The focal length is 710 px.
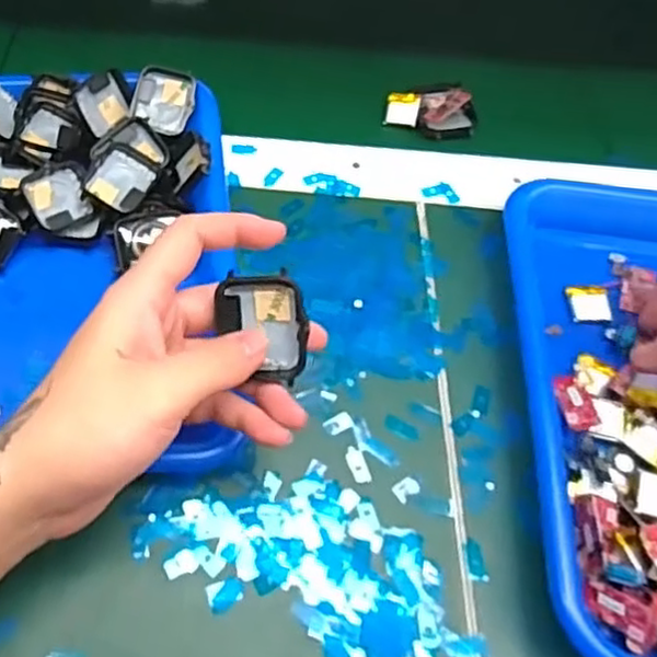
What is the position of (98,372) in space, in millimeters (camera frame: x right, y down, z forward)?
(-85, 16, 255)

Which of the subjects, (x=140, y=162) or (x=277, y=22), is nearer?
(x=140, y=162)

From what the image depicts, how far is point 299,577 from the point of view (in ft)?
1.15

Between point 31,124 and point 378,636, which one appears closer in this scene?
point 378,636

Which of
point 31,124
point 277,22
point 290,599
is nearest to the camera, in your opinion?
point 290,599

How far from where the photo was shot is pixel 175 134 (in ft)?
1.37

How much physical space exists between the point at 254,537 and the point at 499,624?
10.9 cm

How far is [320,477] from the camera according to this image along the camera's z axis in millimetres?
373

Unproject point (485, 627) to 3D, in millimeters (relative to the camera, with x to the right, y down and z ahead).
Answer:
(59, 124, 363)

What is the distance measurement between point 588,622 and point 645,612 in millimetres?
24

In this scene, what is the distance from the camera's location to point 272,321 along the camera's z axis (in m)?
0.32

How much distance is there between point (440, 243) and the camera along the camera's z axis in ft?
1.47

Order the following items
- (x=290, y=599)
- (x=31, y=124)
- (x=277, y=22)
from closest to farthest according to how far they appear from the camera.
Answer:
(x=290, y=599) < (x=31, y=124) < (x=277, y=22)

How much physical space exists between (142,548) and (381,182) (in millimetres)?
255

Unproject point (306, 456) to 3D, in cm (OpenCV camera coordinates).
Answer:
(-1.7, 5.9, 37.5)

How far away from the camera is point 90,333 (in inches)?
10.47

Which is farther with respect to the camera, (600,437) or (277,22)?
(277,22)

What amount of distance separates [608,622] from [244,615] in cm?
15.0

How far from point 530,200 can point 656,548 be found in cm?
17.8

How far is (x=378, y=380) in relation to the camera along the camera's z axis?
40.2 cm

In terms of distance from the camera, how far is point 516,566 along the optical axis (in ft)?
1.24

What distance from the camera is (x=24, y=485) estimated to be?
248mm

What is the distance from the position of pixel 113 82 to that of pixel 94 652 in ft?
1.00
